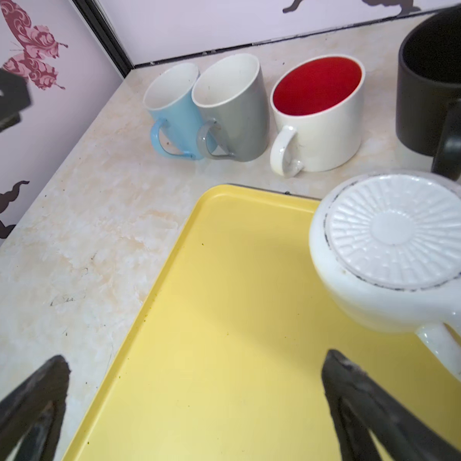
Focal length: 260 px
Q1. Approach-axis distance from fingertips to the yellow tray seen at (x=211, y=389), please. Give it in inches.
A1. 3.2 in

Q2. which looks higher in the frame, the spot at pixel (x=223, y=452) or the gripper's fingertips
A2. The gripper's fingertips

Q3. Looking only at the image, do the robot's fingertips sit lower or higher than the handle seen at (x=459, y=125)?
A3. Lower

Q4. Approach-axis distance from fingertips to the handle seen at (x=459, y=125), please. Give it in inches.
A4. 4.4 in

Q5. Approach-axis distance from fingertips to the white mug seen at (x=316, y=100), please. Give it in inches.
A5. 9.9 in

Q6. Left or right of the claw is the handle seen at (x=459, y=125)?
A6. Right

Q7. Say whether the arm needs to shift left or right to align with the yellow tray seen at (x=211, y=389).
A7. Right

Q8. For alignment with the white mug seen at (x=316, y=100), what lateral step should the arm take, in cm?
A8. 14.1 cm to the right

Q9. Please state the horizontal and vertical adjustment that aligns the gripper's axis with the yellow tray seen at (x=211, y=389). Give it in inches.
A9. 0.7 in to the right and 5.8 in down

